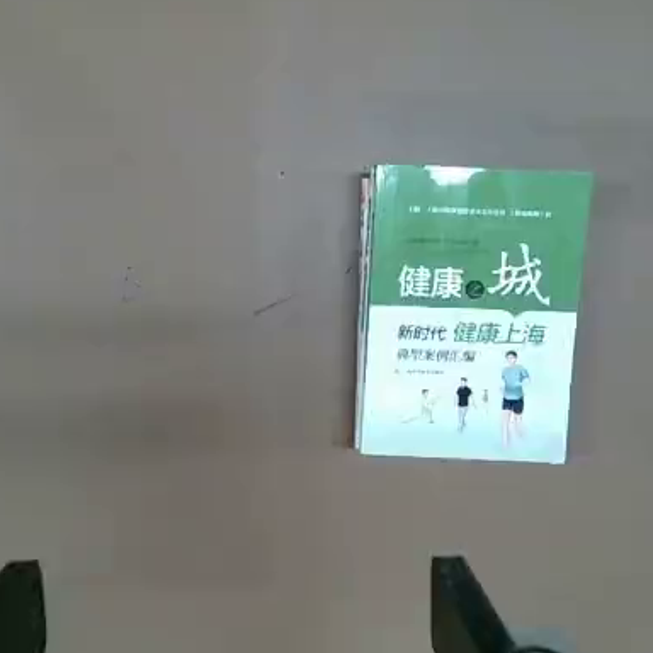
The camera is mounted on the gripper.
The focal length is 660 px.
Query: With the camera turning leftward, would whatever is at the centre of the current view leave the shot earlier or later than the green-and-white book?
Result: later
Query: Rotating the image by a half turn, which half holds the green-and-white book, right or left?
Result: left
